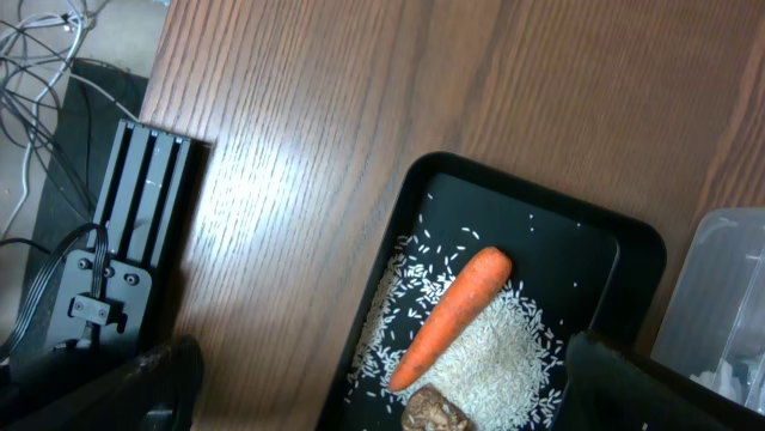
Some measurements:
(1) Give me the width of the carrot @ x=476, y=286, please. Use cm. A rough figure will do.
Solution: It measures about 3 cm.
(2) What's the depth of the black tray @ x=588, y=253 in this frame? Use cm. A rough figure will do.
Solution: Looks like 30 cm.
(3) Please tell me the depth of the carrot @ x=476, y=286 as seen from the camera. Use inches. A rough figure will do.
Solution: I'd estimate 11 in.
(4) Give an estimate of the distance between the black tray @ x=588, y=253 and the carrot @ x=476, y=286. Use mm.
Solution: Close to 97 mm.
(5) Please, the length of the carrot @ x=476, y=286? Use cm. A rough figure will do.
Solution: I'd put the carrot @ x=476, y=286 at 14 cm.
